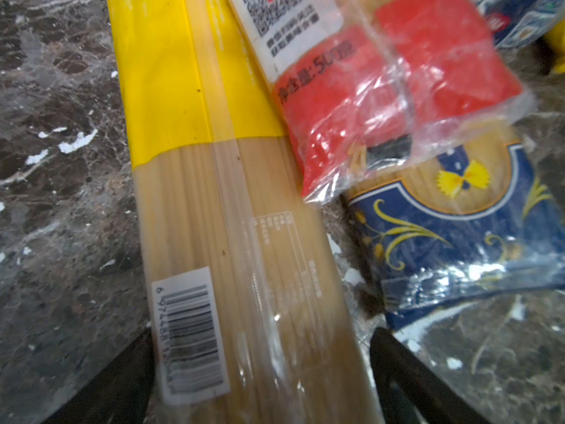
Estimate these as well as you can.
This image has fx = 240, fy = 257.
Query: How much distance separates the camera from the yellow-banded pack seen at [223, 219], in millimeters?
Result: 91 millimeters.
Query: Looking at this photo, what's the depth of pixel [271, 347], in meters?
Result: 0.085 meters.
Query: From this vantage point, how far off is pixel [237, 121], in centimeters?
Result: 10.1 centimeters.
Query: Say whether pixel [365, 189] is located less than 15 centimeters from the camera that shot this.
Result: Yes.
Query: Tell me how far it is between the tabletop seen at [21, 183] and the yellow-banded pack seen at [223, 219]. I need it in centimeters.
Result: 11.7 centimeters.
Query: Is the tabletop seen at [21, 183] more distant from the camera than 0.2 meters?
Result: No.
